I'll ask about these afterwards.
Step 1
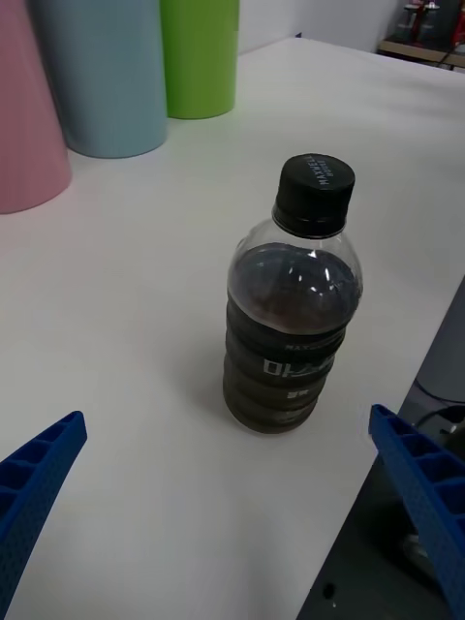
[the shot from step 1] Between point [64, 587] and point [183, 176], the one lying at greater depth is point [183, 176].
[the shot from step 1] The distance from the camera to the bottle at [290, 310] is 18 cm.
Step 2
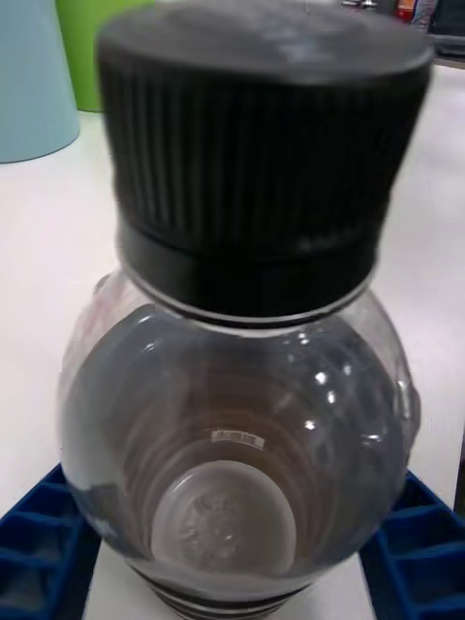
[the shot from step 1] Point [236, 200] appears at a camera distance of 46 cm.
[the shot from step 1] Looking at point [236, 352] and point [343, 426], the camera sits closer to point [236, 352].
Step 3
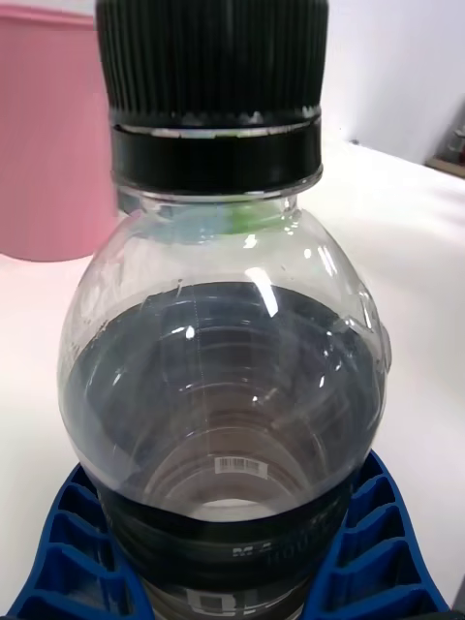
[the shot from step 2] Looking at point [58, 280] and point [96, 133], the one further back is point [96, 133].
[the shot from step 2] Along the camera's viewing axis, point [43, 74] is 36 cm out.
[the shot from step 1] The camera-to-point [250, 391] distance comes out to 23 cm.
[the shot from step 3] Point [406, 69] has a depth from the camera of 101 cm.
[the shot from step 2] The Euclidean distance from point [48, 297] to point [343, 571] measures 23 cm.
